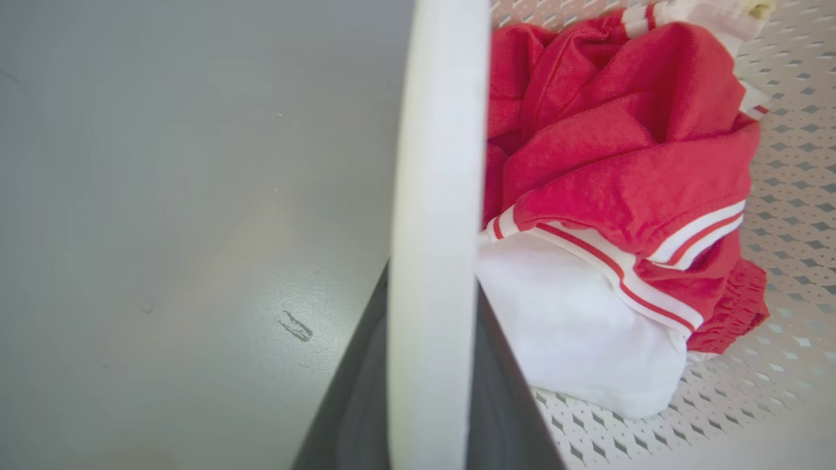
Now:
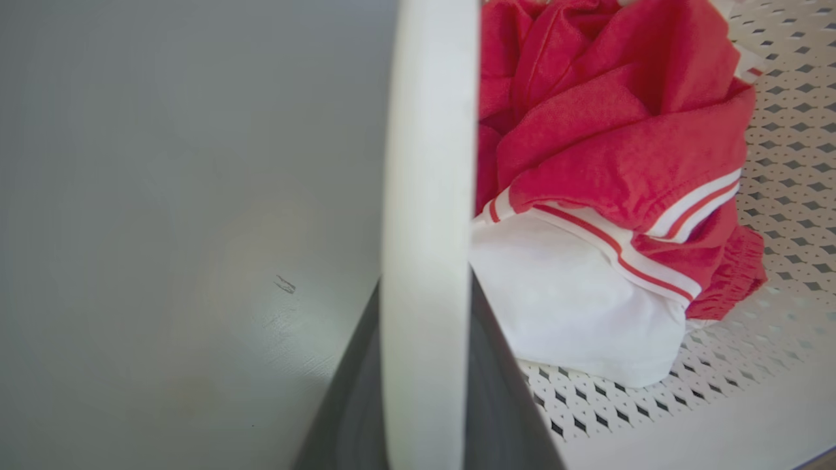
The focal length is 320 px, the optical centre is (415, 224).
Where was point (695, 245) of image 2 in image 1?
[697, 274]
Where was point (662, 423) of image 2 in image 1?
[660, 456]
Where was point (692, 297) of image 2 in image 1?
[694, 328]
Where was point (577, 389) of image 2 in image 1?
[575, 416]
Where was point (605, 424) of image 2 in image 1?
[602, 454]
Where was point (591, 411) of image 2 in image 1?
[588, 440]
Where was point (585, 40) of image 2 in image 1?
[594, 68]
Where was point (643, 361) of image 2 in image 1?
[641, 390]
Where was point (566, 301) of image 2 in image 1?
[565, 323]
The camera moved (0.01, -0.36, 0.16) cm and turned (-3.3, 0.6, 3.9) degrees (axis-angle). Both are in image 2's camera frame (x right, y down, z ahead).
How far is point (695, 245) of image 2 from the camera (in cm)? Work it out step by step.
In image 1: (697, 274)
Lens distortion: too large to triangulate
Depth by eye ~ 13.8 cm
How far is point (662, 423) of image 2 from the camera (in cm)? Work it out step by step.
In image 1: (660, 456)
Lens distortion: too large to triangulate
Depth by eye ~ 13.6 cm
